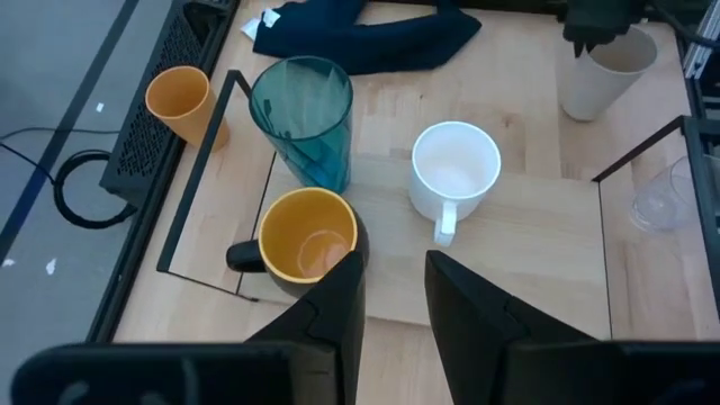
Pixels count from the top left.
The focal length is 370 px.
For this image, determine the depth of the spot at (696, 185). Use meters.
0.295

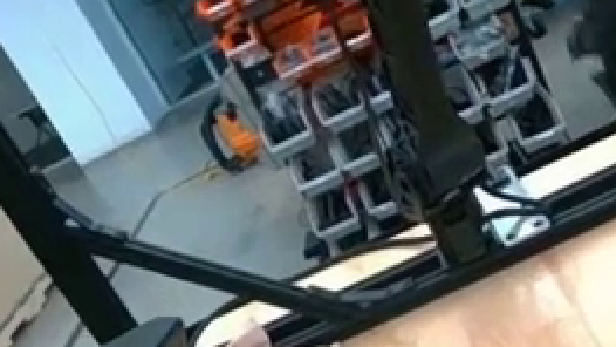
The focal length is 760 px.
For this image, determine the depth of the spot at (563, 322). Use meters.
0.625

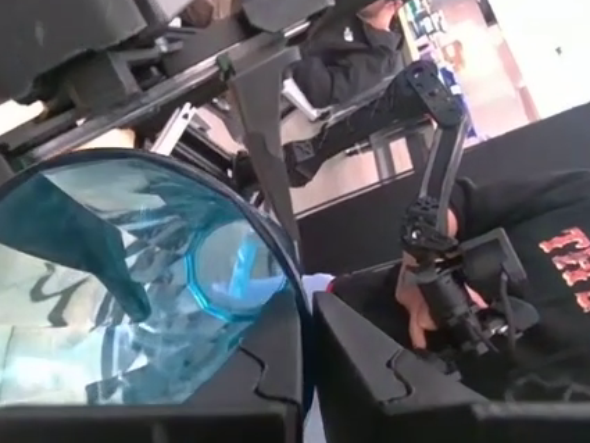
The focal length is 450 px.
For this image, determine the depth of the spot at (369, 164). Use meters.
3.581

